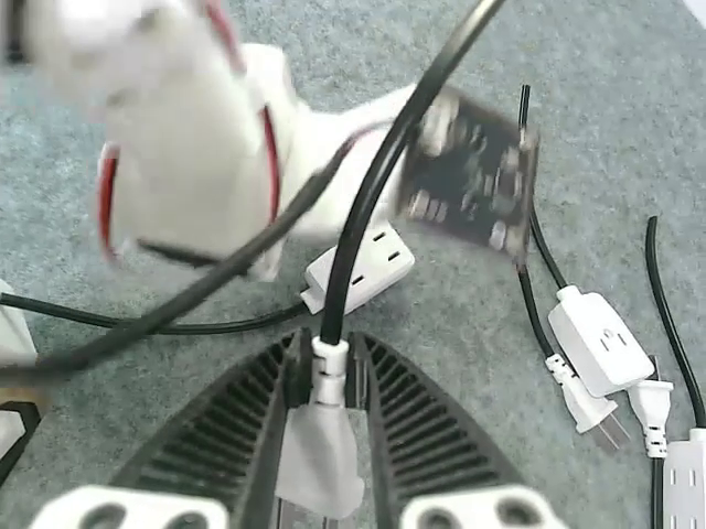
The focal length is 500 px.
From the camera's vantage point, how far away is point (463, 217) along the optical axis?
145 mm

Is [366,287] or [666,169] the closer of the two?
[366,287]

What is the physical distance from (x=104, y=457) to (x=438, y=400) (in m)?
0.17

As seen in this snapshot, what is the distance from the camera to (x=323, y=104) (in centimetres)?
29.3

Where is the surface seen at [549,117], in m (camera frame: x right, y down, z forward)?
(0.122, -0.097, 0.327)

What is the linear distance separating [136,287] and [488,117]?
6.96 inches

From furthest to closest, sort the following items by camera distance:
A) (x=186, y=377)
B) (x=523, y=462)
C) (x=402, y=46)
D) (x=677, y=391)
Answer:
(x=402, y=46) → (x=677, y=391) → (x=523, y=462) → (x=186, y=377)

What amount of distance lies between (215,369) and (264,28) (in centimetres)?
20.5

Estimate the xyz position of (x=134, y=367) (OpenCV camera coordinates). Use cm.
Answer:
(-10.4, 4.6, 22.5)

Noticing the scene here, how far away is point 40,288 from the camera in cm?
22.6

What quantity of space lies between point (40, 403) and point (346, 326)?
0.14 metres

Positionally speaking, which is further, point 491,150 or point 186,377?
point 186,377

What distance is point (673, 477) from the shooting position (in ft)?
0.84

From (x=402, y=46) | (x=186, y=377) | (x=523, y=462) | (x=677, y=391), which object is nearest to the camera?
(x=186, y=377)

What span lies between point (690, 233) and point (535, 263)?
117mm

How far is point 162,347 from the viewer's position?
23.0 centimetres

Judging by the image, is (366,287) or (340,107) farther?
(340,107)

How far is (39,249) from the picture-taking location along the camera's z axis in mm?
231

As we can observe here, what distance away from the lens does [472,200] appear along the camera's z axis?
5.80 inches

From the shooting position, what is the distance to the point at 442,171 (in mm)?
145

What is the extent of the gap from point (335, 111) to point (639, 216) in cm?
20.2

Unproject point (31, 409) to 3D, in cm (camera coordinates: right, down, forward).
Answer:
(-14.0, 6.1, 20.9)

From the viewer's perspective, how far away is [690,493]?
242 millimetres
